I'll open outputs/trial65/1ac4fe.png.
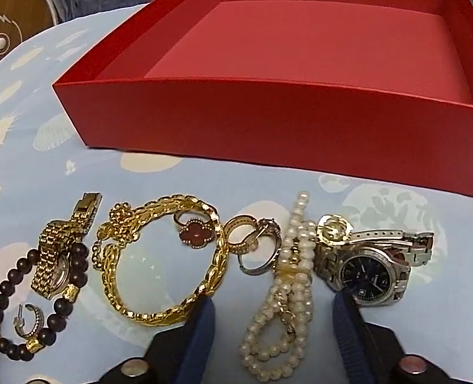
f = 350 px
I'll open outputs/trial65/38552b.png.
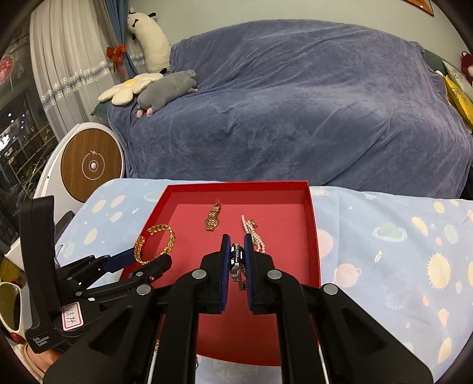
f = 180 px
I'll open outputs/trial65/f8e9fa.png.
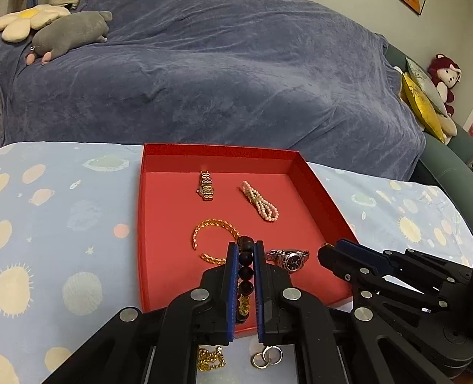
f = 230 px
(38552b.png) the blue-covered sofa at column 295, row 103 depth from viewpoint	64 cm
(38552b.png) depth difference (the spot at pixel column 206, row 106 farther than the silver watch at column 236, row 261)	69 cm
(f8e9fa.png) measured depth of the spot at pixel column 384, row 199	41 cm
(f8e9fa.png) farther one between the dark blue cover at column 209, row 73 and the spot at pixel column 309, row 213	The dark blue cover at column 209, row 73
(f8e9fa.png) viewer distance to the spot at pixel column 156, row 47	84 cm
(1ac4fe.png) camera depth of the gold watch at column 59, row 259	15 cm
